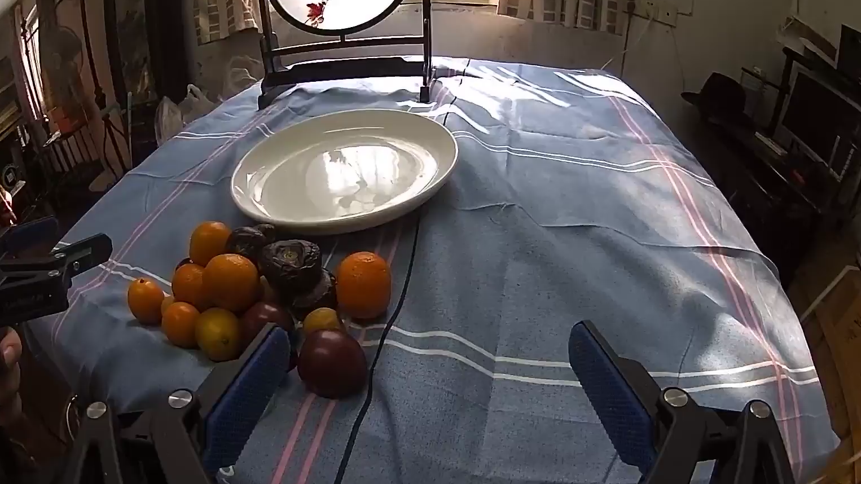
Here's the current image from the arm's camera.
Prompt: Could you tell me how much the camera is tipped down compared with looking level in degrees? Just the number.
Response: 41

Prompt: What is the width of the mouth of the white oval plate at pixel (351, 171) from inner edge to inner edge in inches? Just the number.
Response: 10

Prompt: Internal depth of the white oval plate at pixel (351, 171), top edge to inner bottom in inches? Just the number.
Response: 1

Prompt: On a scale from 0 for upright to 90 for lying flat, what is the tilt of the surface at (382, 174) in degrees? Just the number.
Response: 88

